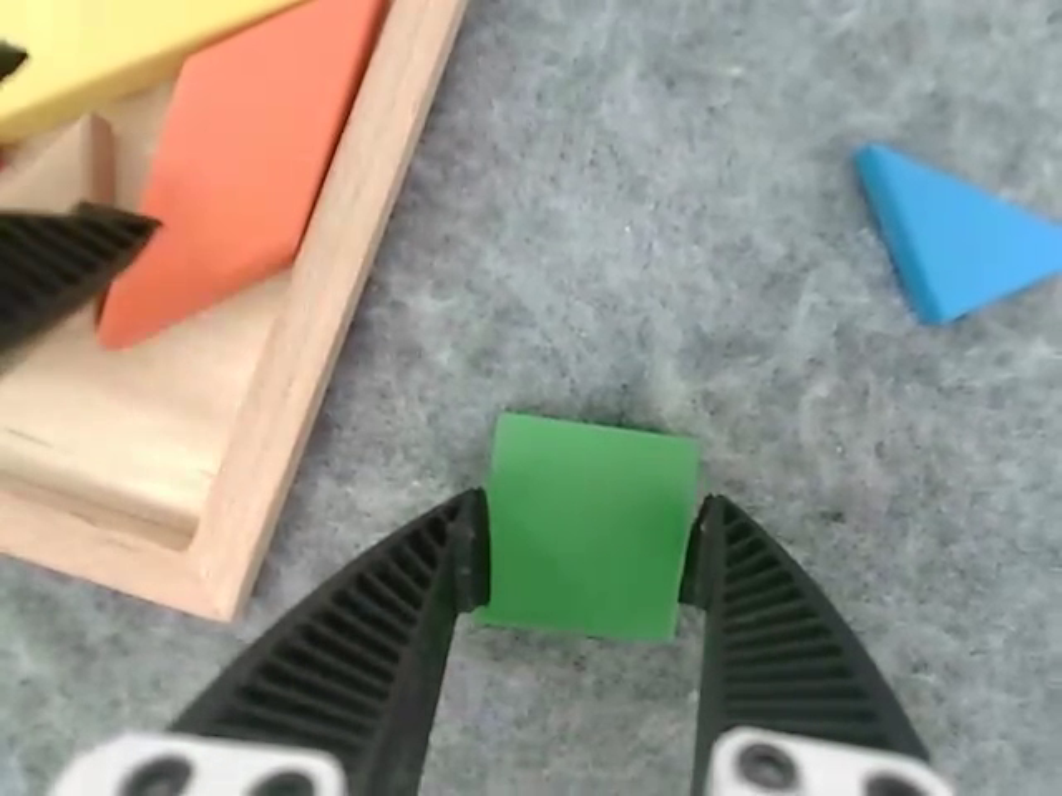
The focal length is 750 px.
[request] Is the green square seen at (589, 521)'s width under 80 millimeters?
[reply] Yes
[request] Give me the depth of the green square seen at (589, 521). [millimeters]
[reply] 129 millimeters
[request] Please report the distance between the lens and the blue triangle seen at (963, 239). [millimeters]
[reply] 136 millimeters
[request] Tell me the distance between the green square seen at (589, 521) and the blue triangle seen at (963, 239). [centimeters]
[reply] 8.4 centimeters
